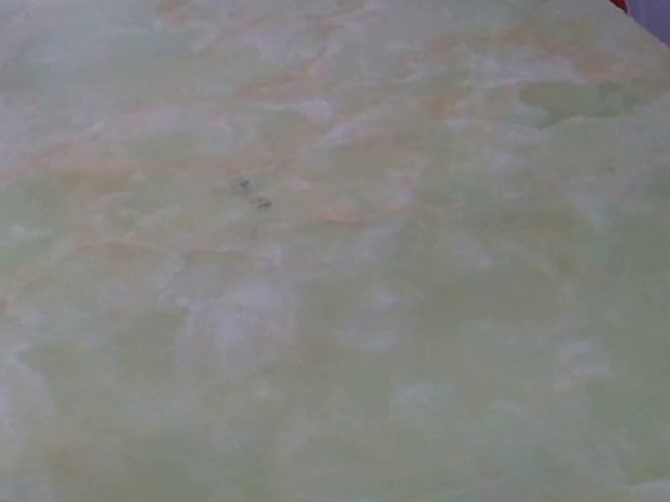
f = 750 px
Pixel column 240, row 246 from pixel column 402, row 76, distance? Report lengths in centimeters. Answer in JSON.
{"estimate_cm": 11.5}
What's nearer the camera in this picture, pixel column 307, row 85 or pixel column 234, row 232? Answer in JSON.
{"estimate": "pixel column 234, row 232"}
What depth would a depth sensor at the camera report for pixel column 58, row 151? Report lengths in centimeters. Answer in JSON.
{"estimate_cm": 26.0}
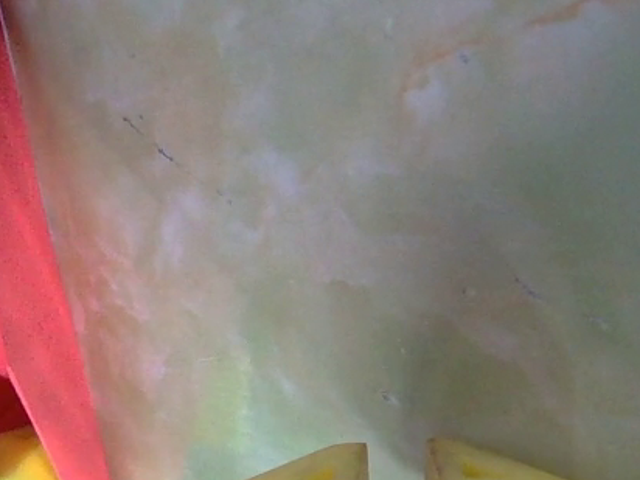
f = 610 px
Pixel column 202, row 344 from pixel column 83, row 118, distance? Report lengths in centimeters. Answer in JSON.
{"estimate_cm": 5.9}
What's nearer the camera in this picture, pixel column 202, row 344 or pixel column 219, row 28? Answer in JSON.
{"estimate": "pixel column 219, row 28"}
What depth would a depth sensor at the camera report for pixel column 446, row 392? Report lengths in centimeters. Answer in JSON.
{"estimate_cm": 8.7}
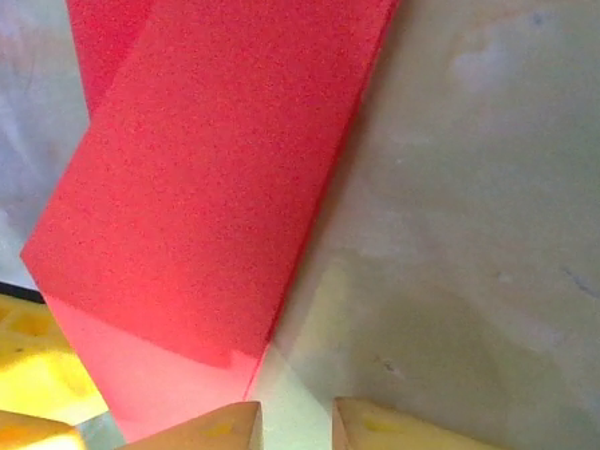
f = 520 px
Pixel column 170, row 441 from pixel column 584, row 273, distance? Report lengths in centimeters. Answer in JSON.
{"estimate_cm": 5.9}
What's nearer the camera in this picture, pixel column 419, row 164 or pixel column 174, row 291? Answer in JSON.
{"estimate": "pixel column 419, row 164"}
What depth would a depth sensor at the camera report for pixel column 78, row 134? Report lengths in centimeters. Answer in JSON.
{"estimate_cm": 14.0}
